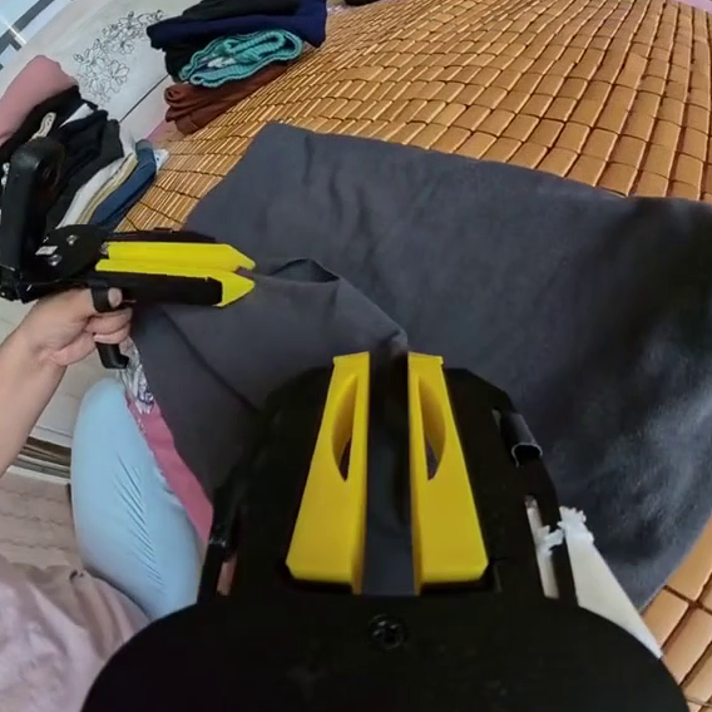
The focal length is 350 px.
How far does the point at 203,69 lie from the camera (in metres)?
0.482

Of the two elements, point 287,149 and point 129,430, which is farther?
point 129,430

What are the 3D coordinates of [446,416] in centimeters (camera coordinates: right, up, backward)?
(2.3, -1.6, -8.7)

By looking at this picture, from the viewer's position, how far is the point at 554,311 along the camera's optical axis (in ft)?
0.505

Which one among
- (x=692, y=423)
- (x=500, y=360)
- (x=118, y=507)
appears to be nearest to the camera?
(x=692, y=423)

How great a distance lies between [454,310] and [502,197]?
86 millimetres

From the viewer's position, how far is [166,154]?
22.87 inches

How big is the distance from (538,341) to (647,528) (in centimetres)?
9.6

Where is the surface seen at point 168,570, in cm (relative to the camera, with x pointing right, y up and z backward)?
(-25.0, -27.6, -37.5)

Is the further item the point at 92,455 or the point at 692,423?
the point at 92,455

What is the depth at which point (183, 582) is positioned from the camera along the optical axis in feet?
1.260

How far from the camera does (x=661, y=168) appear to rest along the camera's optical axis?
16.4 cm

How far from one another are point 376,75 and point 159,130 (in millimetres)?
758

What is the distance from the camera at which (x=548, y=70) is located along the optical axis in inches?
9.66

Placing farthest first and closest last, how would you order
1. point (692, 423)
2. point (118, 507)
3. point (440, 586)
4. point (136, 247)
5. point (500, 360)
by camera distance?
point (118, 507) > point (136, 247) > point (500, 360) > point (692, 423) > point (440, 586)

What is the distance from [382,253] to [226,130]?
0.478 m

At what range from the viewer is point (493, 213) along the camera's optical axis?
0.195m

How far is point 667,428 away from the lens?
0.317 ft

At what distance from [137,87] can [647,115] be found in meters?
1.157

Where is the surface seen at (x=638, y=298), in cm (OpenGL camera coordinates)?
(12.6, 2.6, -12.4)

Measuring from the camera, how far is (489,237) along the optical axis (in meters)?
0.190

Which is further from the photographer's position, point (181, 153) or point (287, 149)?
point (181, 153)

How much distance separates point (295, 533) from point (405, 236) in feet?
0.633
